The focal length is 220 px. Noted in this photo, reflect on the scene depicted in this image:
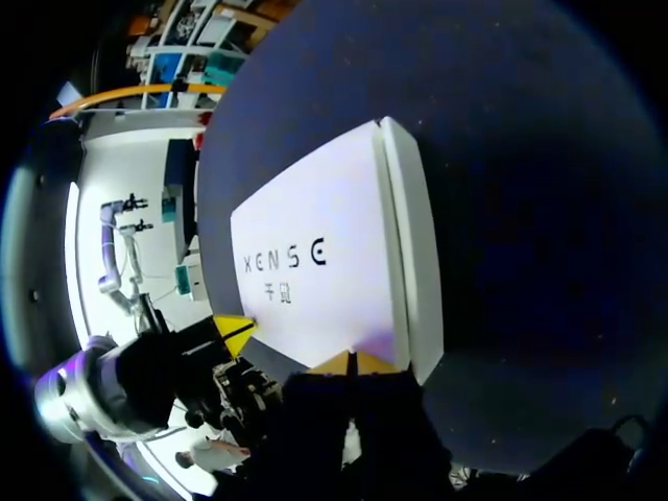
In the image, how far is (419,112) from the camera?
111 millimetres

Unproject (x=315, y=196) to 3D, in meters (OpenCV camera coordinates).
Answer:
(-0.018, -0.039, 0.116)

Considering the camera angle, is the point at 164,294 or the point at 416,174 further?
the point at 164,294

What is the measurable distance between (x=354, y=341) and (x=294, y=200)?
91mm

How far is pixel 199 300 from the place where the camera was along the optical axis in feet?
7.260

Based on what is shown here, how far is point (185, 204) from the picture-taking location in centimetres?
96.4

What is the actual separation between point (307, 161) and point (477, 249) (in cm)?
11.2

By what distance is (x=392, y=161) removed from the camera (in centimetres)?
9.1

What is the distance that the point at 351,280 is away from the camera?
10.4 cm

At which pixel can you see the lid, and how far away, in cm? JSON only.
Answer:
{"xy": [329, 262], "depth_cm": 11.3}

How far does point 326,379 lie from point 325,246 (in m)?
0.066

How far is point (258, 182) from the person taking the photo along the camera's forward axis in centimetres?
25.8

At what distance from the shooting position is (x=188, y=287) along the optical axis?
212.9 cm

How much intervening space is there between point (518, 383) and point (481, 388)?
0.027m

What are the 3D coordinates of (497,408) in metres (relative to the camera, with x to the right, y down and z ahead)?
(0.104, 0.099, 0.102)

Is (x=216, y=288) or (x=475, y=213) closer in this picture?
(x=475, y=213)

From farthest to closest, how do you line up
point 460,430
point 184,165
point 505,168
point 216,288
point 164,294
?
point 164,294 → point 184,165 → point 216,288 → point 460,430 → point 505,168

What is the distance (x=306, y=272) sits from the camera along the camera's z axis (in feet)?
0.419
